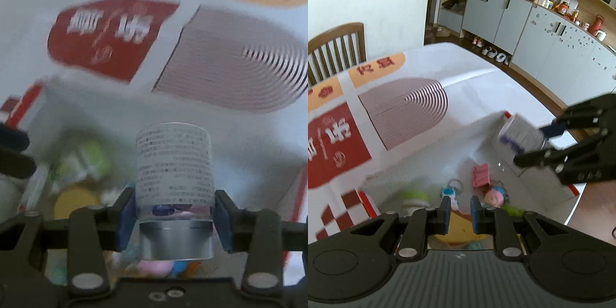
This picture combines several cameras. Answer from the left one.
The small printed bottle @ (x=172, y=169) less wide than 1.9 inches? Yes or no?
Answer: yes
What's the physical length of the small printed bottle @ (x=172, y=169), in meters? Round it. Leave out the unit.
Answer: 0.06
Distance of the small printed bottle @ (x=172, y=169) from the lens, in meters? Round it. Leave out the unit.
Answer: 0.13
